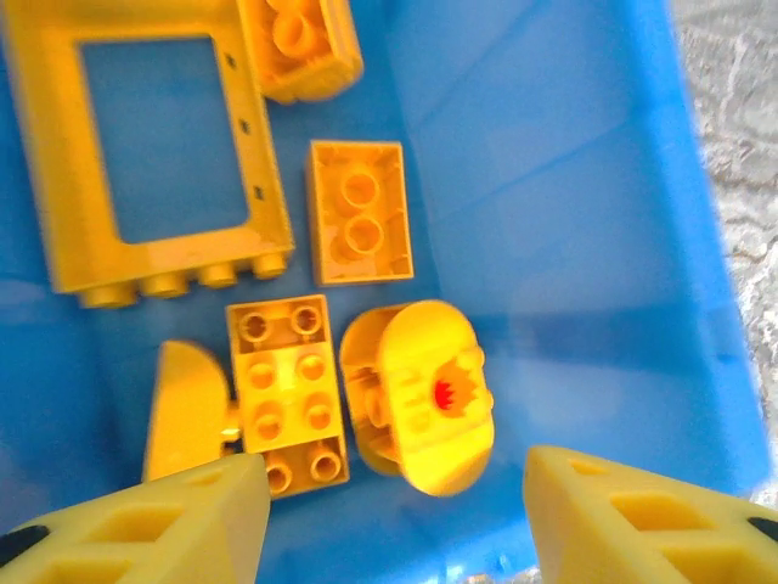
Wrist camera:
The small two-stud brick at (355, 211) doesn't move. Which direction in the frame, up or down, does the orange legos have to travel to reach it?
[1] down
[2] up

2

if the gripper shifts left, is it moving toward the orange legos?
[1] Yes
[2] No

1

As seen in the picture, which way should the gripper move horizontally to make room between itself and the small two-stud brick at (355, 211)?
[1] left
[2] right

2

